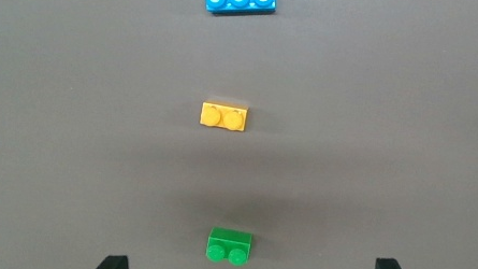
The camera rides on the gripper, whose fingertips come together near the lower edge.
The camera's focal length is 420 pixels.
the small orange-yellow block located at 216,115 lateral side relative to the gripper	Left.
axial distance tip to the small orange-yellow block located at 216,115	41.7 centimetres.
